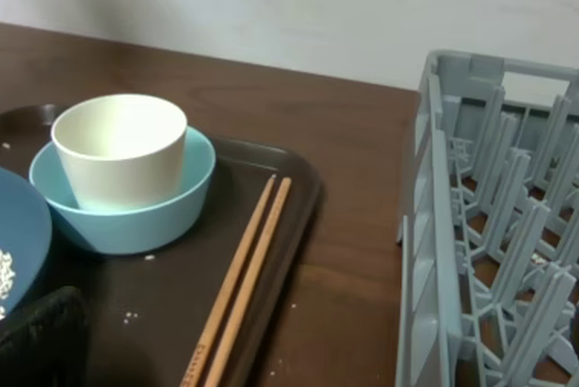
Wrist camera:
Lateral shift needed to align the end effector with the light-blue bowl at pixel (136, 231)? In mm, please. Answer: left by 120 millimetres
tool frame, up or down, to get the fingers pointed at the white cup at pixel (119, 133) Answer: down
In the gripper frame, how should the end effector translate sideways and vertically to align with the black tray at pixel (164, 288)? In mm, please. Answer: left by 100 millimetres, then down by 135 millimetres
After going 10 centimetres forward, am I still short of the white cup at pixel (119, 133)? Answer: yep
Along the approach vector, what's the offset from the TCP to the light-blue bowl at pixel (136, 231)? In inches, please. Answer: ~7.5 inches
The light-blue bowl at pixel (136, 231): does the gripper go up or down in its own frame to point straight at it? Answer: down
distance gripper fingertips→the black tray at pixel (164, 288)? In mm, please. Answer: ~238 millimetres
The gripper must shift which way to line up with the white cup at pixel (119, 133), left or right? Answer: left
